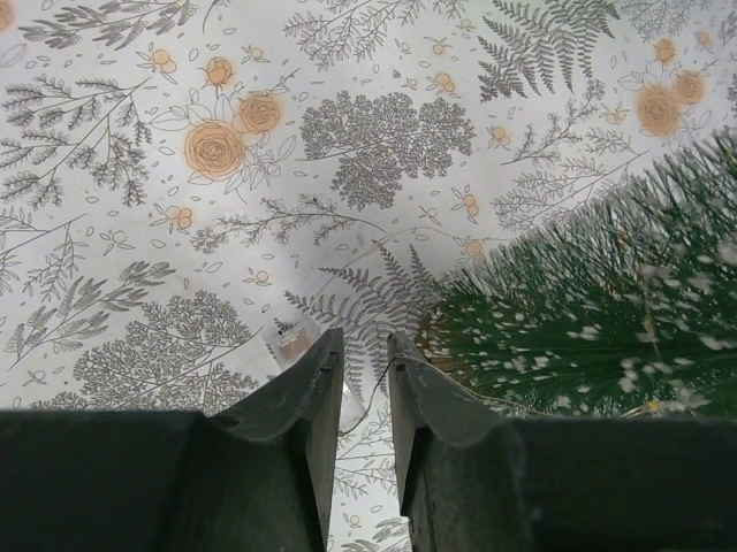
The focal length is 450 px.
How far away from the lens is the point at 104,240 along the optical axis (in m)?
0.288

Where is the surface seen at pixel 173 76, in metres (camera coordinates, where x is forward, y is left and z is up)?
(0.304, 0.134, 0.139)

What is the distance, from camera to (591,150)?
0.367 metres

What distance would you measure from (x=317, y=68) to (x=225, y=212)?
12.5cm

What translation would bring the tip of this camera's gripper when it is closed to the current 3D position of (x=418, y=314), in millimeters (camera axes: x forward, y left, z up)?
(178, -37, -6)

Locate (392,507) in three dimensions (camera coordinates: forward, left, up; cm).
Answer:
(31.3, -1.5, -16.0)

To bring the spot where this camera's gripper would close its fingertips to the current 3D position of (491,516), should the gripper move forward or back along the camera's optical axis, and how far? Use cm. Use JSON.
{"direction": "back", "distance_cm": 10.1}

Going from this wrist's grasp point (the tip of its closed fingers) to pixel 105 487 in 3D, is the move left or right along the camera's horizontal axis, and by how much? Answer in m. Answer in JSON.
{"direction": "left", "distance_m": 0.016}

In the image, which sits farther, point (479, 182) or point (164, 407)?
point (479, 182)

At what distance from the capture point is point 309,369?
105 mm

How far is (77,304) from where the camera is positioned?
28.2cm

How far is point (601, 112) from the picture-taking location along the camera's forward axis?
0.372 metres

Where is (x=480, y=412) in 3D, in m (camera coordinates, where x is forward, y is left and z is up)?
(0.079, -0.020, -0.023)

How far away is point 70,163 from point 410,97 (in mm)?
238

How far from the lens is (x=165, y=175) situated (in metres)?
0.298

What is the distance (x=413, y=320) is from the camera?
0.326 meters

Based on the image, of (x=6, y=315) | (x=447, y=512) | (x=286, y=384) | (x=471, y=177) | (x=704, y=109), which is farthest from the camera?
(x=704, y=109)

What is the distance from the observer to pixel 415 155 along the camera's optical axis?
0.335 metres

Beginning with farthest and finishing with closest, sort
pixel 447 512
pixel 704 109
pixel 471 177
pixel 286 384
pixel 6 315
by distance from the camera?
1. pixel 704 109
2. pixel 471 177
3. pixel 6 315
4. pixel 286 384
5. pixel 447 512

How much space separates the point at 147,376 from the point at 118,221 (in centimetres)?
10.3

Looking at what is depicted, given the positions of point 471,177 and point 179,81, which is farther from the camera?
point 471,177

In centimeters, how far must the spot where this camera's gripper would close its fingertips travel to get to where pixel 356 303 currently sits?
16.9

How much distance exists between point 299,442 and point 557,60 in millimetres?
394

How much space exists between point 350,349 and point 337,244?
0.074 meters

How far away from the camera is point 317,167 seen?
31.9 centimetres

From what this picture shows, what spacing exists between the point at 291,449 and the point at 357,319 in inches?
9.71
